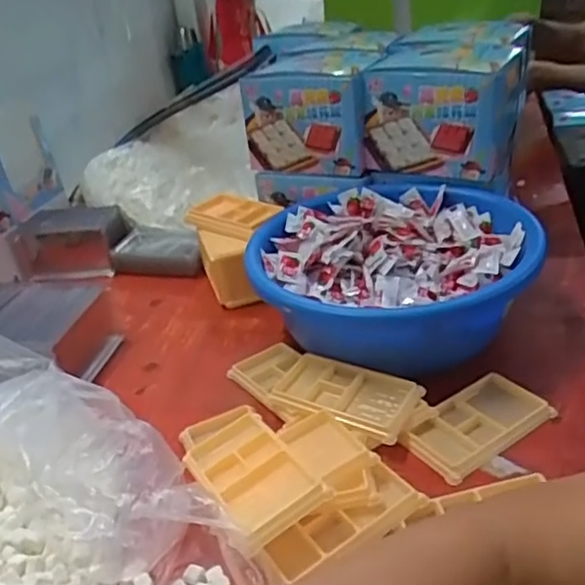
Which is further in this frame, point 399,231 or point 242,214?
point 242,214

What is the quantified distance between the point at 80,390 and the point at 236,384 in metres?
0.18

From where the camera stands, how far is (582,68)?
108.9cm

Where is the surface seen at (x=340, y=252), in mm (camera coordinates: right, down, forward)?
(57, -47, 744)

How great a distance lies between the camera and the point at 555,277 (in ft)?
2.60

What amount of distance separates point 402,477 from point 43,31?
1039 millimetres

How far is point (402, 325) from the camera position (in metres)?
0.59

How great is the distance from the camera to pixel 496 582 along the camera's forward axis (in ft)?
1.06

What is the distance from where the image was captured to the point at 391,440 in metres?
0.58

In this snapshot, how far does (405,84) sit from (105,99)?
2.541 ft

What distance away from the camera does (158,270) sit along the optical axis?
950 mm

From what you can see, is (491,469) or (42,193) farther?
(42,193)

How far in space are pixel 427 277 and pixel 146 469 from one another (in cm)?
37.9

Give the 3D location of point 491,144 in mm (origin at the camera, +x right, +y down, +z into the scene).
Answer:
(244, -181, 775)

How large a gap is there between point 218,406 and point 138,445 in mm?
151

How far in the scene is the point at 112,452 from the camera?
54.0 cm

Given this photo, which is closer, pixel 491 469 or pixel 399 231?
pixel 491 469

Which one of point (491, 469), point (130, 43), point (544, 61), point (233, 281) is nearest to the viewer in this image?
point (491, 469)

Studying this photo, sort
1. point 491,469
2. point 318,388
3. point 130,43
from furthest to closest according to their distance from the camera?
point 130,43 → point 318,388 → point 491,469

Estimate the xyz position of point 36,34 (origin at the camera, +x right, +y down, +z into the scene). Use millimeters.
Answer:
(-466, -470, 1155)

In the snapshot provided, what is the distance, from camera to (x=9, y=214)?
0.97m

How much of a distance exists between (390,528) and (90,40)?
3.677ft

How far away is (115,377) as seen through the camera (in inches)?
29.84
